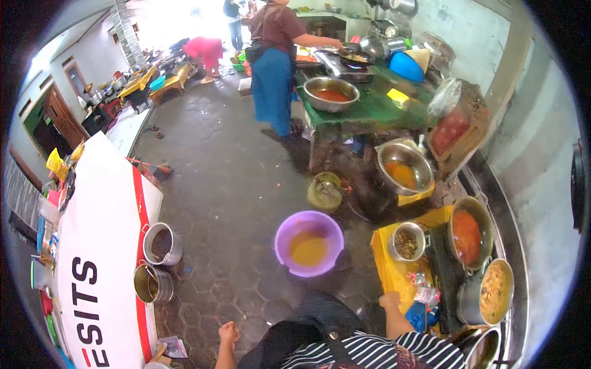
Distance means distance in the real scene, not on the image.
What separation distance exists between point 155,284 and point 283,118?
5.431 ft

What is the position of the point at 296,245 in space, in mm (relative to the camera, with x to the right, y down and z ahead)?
(5, 376, 1200)

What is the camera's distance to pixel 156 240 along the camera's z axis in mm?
1104

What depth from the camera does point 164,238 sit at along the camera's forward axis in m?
1.121

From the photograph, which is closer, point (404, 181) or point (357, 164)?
point (404, 181)

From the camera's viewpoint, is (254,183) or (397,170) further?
(254,183)

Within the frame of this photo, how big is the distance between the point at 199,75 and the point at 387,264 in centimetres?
353.4

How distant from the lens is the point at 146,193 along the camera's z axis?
125.7cm

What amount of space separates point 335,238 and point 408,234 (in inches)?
17.80

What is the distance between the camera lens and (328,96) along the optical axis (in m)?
1.157

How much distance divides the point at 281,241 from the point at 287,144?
97.7 centimetres

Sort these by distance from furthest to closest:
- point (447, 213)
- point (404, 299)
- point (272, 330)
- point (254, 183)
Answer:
1. point (254, 183)
2. point (447, 213)
3. point (404, 299)
4. point (272, 330)

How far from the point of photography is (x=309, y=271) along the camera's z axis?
108.4 cm

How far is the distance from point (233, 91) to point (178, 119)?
0.891 metres

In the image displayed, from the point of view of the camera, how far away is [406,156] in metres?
1.056

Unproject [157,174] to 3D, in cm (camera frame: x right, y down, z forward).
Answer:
(-138.2, -13.7, 153.9)

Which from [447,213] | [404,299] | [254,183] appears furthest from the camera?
[254,183]

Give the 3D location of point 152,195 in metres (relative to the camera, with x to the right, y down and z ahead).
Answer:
(-1.274, 0.067, 1.335)

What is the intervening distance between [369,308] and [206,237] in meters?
1.320

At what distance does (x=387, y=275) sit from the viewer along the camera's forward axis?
923 mm

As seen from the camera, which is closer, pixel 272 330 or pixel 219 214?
pixel 272 330

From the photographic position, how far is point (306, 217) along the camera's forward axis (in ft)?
4.021

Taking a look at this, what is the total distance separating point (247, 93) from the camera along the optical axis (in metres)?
2.093
